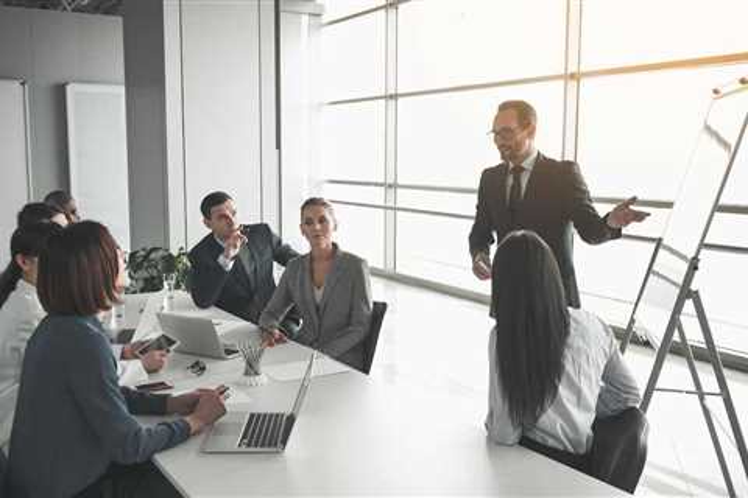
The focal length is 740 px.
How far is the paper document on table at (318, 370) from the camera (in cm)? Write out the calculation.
Endpoints: (262, 374), (341, 363)
Actual size ≈ 30.1 cm
Apparent size = √((341 − 262)² + (374 − 363)²) = 80 px
Depth = focal length × actual size ÷ apparent size = 740 × 30.1 ÷ 80 = 278.4 cm
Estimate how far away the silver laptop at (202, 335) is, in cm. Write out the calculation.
Endpoints: (157, 314), (238, 353)
Actual size ≈ 35.9 cm
Apparent size = √((238 − 157)² + (353 − 314)²) = 90 px
Depth = focal length × actual size ÷ apparent size = 740 × 35.9 ÷ 90 = 295.2 cm
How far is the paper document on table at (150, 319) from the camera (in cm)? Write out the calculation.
Endpoints: (162, 291), (146, 339)
Actual size ≈ 25.1 cm
Apparent size = √((162 − 146)² + (339 − 291)²) = 51 px
Depth = focal length × actual size ÷ apparent size = 740 × 25.1 ÷ 51 = 364.2 cm
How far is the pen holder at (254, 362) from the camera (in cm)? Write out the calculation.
Endpoints: (252, 342), (253, 386)
Actual size ≈ 15.7 cm
Apparent size = √((253 − 252)² + (386 − 342)²) = 44 px
Depth = focal length × actual size ÷ apparent size = 740 × 15.7 ÷ 44 = 264.0 cm
